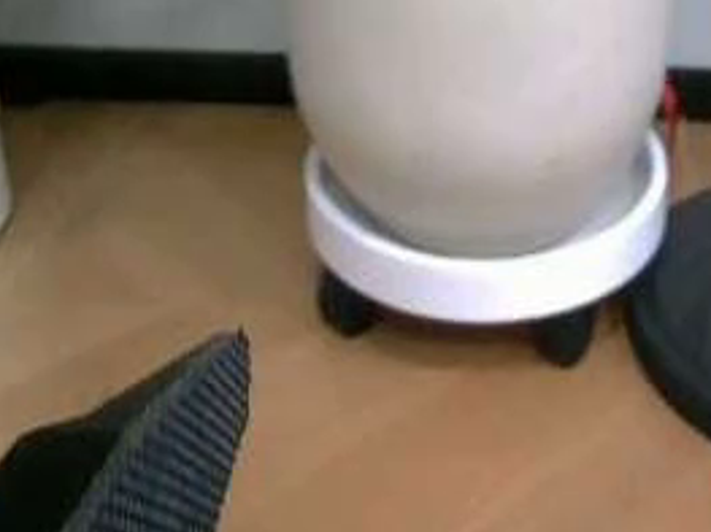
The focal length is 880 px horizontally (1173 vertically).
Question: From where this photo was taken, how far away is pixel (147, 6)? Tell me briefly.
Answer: Pixel (147, 6) sits about 54.3 inches away.

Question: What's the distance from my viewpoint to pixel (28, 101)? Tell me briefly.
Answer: Close to 57.2 inches.

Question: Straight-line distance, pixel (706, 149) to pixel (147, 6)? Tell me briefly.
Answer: 32.5 inches

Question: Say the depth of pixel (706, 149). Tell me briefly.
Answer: It's about 46.0 inches away.

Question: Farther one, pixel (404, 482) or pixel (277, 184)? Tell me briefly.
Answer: Farther: pixel (277, 184)

